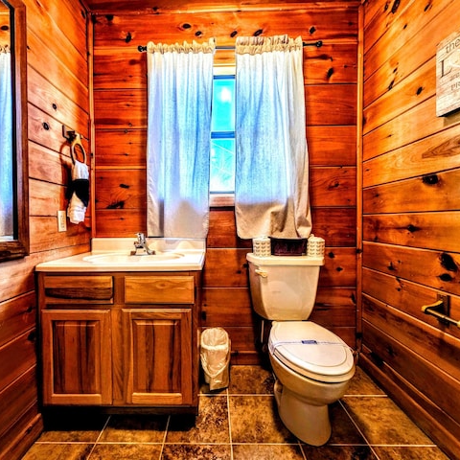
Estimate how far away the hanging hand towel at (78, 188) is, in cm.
145.8
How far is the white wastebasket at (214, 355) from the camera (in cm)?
152.0
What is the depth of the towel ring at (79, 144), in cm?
147.3
